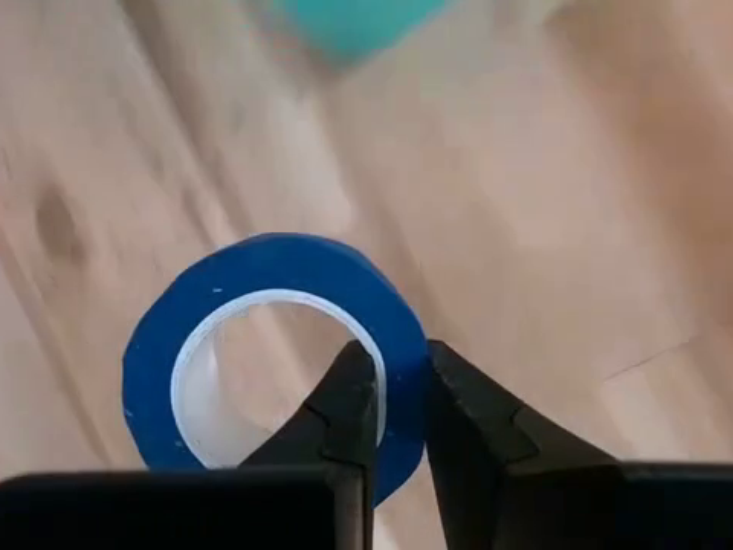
Q1. How far from point [591, 121] is the dark blue tape roll at [254, 359]? (in centimetres)
A1. approx. 14.6 cm

Q2. What's the depth of the dark blue tape roll at [254, 359] in this frame? (in centimetres)
A2. approx. 18.7 cm

Q3. What's the distance from my viewpoint to point [69, 38]? (in centimetres)
A3. approx. 19.6 cm

Q4. What is the distance between the camera and point [28, 133]? (in centimetres)
A4. approx. 19.9 cm

Q5. which of point [472, 454] and point [242, 361] does the camera see from farther away
A5. point [242, 361]

Q6. How far is point [69, 38] from point [472, 454]? (in centimetres)
A6. approx. 22.2 cm

